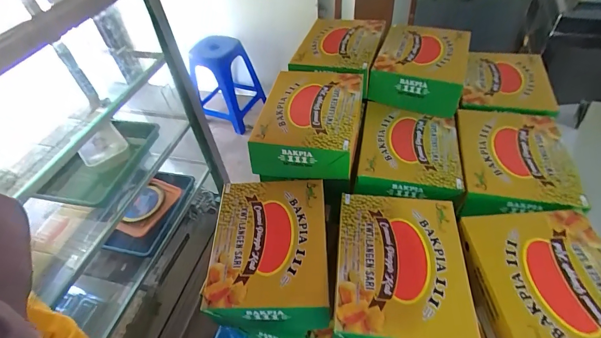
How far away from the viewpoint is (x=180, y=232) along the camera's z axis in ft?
3.977

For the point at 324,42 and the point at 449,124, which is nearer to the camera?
the point at 449,124

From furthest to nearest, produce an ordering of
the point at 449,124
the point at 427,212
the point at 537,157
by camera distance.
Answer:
1. the point at 449,124
2. the point at 537,157
3. the point at 427,212

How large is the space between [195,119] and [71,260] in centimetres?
67.3

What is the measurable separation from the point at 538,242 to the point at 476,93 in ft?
0.810

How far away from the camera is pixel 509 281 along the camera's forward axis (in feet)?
0.995

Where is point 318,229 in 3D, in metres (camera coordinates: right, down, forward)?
(0.021, 0.068, 0.362)

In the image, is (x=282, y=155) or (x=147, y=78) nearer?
(x=282, y=155)

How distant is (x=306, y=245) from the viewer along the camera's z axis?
1.152ft

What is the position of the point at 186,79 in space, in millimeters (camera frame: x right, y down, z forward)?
(-326, -258, 931)

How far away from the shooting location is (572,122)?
0.542 m

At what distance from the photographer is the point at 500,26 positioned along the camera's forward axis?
4.314 ft

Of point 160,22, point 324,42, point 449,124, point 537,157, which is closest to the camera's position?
point 537,157

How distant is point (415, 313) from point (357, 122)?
224mm

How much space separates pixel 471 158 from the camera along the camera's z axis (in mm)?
404

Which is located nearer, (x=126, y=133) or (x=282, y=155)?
(x=282, y=155)

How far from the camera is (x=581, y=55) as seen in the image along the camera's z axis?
3.080 ft

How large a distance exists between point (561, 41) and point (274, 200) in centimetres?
103.2

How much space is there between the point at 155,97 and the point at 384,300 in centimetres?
93.9

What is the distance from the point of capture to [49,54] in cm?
100.4

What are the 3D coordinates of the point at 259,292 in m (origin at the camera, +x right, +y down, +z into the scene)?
(-0.041, 0.123, 0.324)

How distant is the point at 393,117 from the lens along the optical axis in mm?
470

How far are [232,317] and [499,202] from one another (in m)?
0.318
